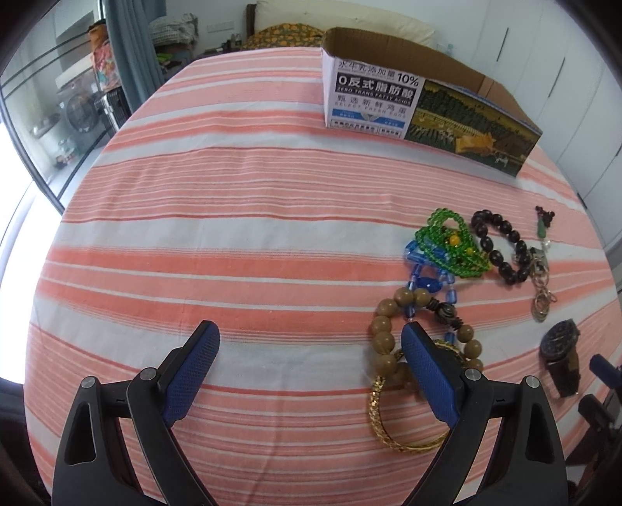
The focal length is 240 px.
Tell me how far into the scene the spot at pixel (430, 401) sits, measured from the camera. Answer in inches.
2.8 in
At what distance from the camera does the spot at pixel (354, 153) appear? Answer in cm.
20.6 cm
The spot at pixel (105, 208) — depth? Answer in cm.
15.9 cm
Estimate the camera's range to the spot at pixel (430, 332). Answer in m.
0.127 m
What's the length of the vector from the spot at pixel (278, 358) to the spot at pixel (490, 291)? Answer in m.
0.158 m
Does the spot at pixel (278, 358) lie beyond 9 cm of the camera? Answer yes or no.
yes
